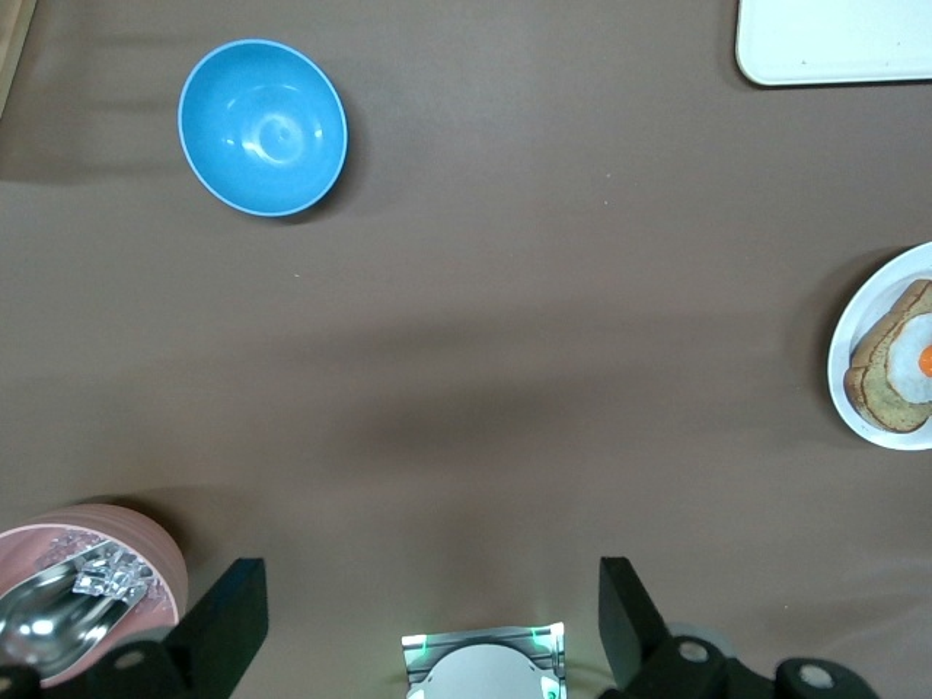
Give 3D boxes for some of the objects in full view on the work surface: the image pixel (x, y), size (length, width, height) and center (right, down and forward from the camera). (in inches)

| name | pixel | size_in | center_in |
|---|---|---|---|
| blue bowl | [262, 127] | [5.3, 5.2, 1.7] | [-6.7, -7.4, 19.3] |

